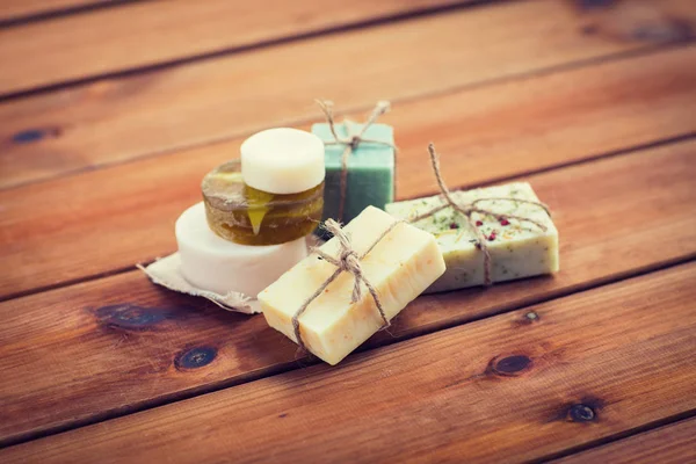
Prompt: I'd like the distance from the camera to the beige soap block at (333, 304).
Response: approx. 70 centimetres

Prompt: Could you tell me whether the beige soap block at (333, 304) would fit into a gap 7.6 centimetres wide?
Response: yes

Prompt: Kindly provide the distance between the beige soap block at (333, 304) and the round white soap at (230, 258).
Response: approx. 7 centimetres

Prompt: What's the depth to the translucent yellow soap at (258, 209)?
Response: approx. 72 centimetres

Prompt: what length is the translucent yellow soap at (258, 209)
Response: approx. 6 centimetres

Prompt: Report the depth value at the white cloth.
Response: approx. 77 centimetres

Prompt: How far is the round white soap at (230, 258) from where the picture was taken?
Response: approx. 74 centimetres

